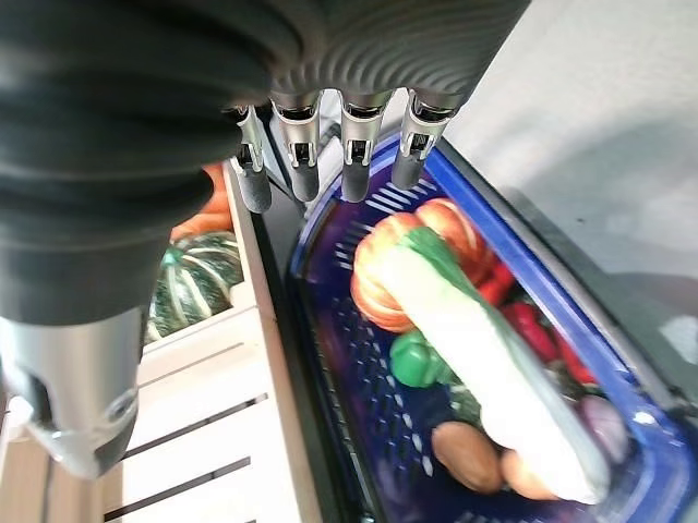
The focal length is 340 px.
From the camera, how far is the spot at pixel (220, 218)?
roughly 636mm
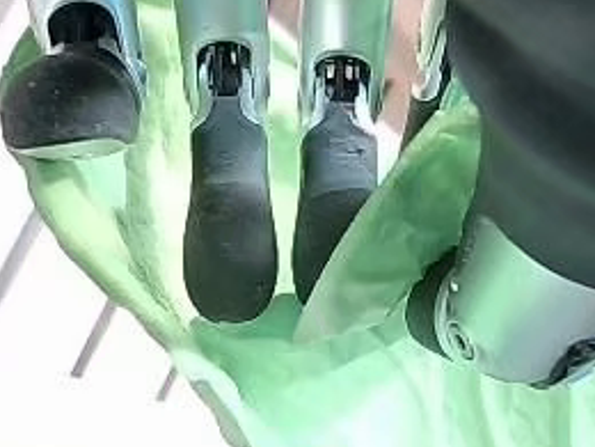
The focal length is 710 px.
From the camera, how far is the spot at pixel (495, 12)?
roughly 60mm
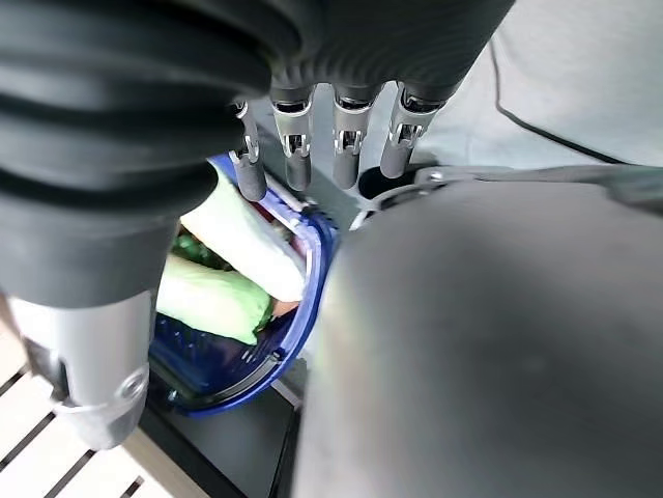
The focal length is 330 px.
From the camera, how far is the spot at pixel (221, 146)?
roughly 60mm
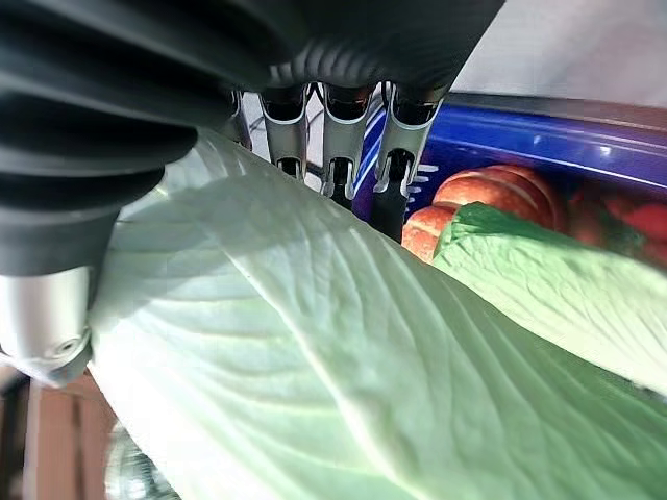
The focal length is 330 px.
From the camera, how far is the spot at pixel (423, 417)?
roughly 63mm
